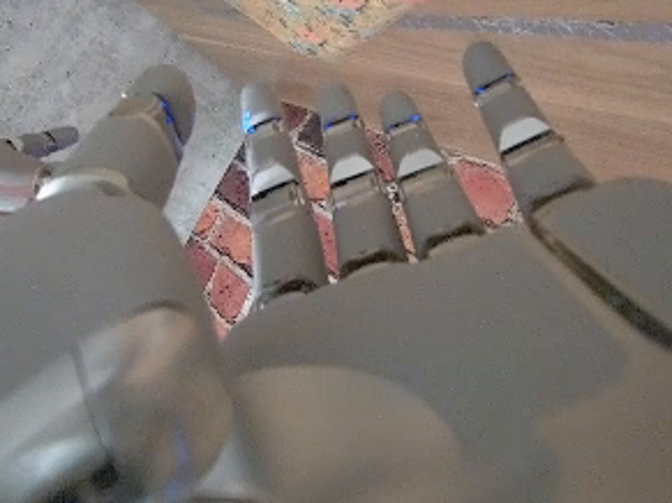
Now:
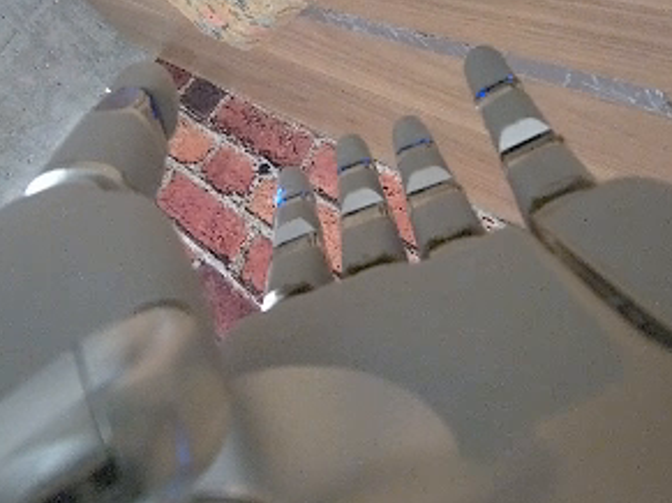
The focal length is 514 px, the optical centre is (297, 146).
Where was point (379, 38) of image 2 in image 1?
[545, 36]
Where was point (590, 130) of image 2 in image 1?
out of view
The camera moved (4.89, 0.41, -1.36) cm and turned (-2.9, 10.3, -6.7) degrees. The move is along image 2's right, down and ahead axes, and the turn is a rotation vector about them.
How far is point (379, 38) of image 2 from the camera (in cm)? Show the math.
Same point in image 1: (545, 36)
Lens distortion: small, but non-square pixels can throw off triangulation
Depth by eye: about 37.9 cm
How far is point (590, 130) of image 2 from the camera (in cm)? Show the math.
Same point in image 1: out of view, so can't triangulate
Depth by eye: about 31.4 cm
